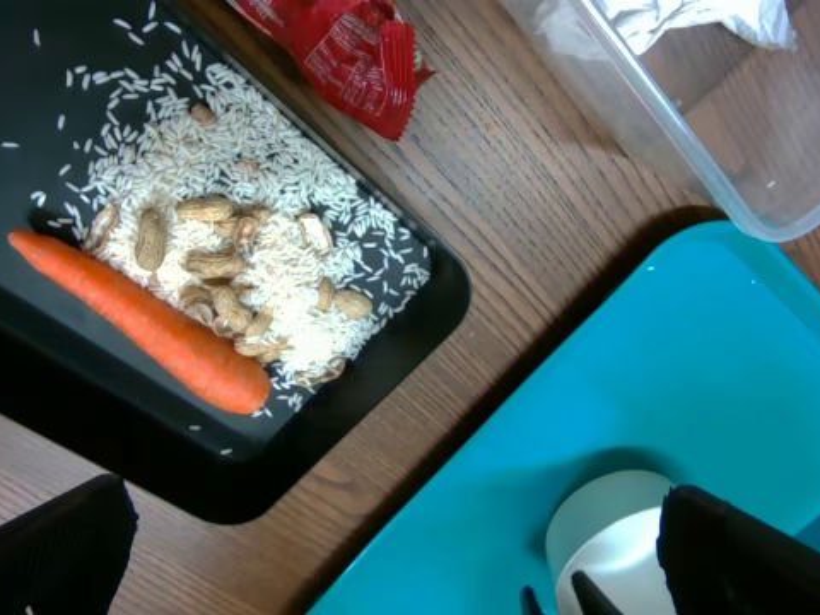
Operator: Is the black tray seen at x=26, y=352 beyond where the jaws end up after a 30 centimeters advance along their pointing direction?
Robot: No.
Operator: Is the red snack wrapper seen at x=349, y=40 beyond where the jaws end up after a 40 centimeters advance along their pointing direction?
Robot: No.
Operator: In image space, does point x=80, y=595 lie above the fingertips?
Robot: No.
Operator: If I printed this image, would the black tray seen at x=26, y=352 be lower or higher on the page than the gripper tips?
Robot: Higher.
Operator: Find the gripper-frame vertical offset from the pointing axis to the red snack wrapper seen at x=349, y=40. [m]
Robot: Up 0.071 meters.
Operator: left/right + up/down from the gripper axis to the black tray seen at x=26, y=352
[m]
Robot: Left 0.181 meters, then down 0.065 meters.
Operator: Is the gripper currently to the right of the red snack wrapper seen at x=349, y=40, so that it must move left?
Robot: Yes.
